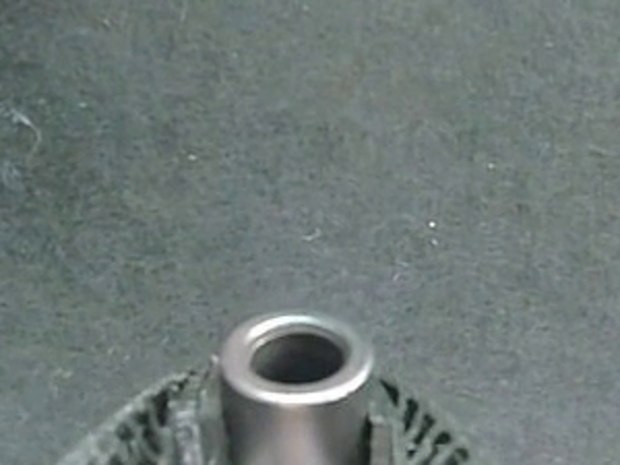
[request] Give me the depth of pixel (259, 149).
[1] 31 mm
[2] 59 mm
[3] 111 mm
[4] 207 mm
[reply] 4
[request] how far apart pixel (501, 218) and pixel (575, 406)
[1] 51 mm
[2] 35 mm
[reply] 1
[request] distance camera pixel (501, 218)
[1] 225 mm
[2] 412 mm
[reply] 1
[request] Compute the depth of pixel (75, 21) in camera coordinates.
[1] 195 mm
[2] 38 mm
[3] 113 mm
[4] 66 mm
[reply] 1
